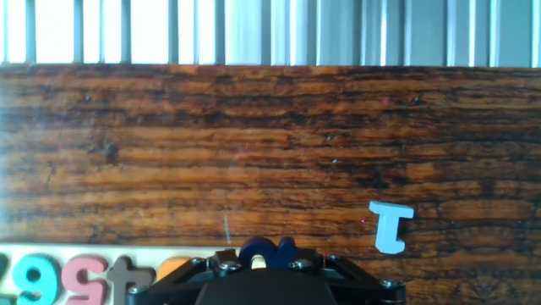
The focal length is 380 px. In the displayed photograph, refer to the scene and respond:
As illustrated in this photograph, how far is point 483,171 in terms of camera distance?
344 millimetres

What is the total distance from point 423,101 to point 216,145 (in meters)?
0.19

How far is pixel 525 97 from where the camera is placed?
344 millimetres

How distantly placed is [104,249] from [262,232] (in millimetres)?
136

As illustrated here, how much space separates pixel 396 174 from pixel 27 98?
326 mm

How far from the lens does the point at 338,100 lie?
13.28 inches

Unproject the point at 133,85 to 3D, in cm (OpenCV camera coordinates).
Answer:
(-12.0, -5.4, 33.0)

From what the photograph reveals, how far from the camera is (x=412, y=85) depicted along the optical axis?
1.113ft

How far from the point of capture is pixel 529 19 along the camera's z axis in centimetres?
34.2

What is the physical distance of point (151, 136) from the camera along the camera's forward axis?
13.06 inches

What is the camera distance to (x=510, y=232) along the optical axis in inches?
13.67

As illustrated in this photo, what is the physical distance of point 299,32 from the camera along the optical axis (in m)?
0.34

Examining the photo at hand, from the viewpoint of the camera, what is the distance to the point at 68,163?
33.0 centimetres

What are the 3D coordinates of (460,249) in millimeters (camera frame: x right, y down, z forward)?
(169, 90, 346)

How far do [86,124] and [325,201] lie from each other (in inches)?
8.55

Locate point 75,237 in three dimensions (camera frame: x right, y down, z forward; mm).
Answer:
(-171, 77, 332)

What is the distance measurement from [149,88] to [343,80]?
17.0cm

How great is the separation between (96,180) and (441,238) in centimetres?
30.9
